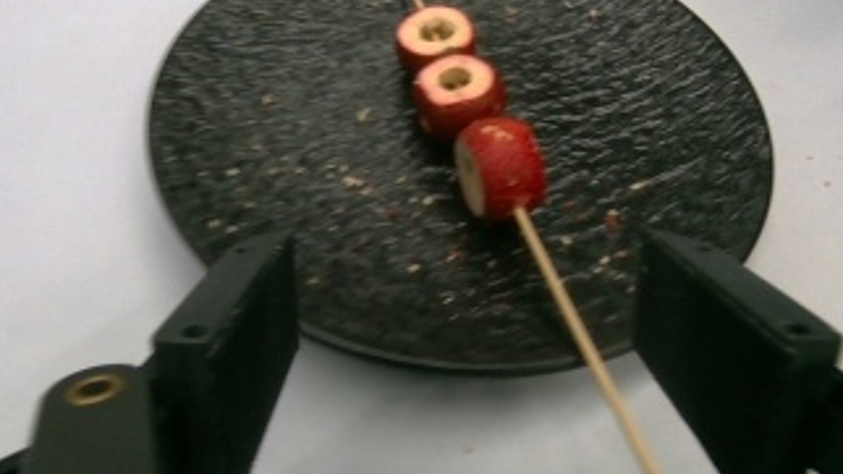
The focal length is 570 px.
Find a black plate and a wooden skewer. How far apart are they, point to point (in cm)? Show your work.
Black plate: at (273, 121), depth: about 19.5 cm
Wooden skewer: at (585, 344), depth: about 14.3 cm
Gap in the image plane: about 11.3 cm
Depth gap = 19.5 - 14.3 = 5.2 cm
Straight-line distance = sqrt(gap in the image plane^2 + depth gap^2) = sqrt(11.3^2 + 5.2^2) = 12.4 cm
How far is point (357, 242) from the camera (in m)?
0.171
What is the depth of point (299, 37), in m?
0.220
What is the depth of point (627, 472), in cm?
15.0
